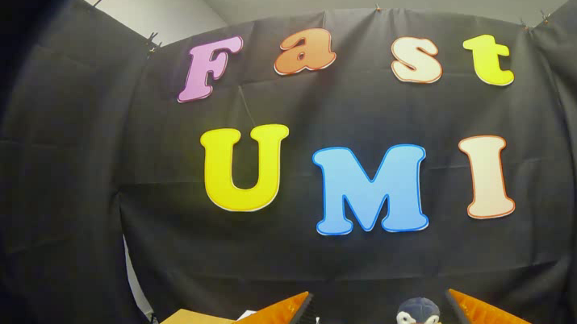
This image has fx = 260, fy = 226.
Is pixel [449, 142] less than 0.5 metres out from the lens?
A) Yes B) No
B) No
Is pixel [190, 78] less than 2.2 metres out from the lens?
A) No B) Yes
B) Yes
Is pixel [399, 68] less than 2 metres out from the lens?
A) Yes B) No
A) Yes
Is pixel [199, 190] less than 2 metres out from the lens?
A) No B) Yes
B) Yes
